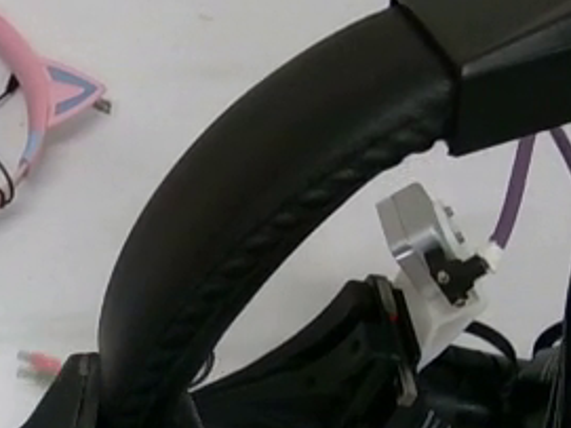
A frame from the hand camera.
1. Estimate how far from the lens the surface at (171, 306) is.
Roughly 9.8 centimetres.
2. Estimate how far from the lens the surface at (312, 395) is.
Roughly 42.3 centimetres.
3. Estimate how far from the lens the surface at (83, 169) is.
Roughly 57.4 centimetres.
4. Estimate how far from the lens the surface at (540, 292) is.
Roughly 69.1 centimetres.
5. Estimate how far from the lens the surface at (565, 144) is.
Roughly 73.4 centimetres.
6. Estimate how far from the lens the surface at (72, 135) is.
Roughly 57.8 centimetres.
